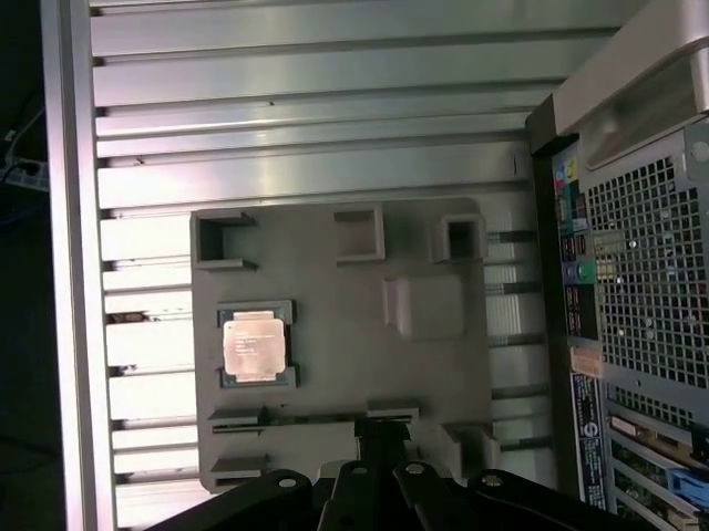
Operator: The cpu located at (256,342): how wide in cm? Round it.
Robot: 4
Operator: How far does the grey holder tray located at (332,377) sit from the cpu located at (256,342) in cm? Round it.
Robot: 6
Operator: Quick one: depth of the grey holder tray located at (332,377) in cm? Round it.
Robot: 32
